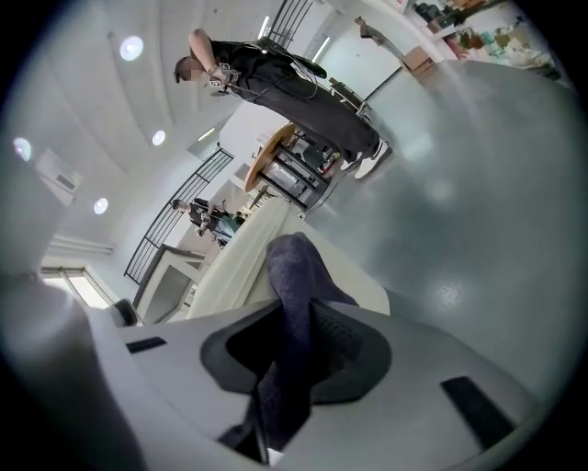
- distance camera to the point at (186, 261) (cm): 86.0
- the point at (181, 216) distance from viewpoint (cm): 416.2
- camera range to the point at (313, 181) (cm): 238.1
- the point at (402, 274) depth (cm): 32.8
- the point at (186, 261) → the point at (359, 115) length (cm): 273.4
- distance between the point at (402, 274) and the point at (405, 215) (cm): 22.6
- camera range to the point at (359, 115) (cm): 159.5
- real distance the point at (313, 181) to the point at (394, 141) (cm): 169.4
